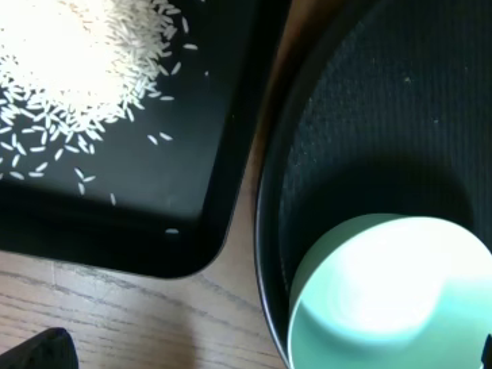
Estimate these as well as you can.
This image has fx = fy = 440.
Operator: Which side of the mint-green bowl at (x=396, y=289) do I nudge, right or left, so it ends up closer to the middle of the image? Return JSON.
Robot: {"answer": "right"}
Operator: Suppose you stand behind the camera facing the same way. Which shoulder, left or right, is the mint-green bowl at (x=396, y=289) farther from? Return JSON.
Robot: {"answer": "left"}
Operator: Turning the image 90 degrees clockwise, in which half would the shallow black tray at (x=153, y=235) land, bottom or top? Return JSON.
Robot: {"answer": "top"}
Operator: The shallow black tray at (x=153, y=235) would fall on which page of a book spread, right or left, if the image is printed as-is? Return JSON.
Robot: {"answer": "left"}
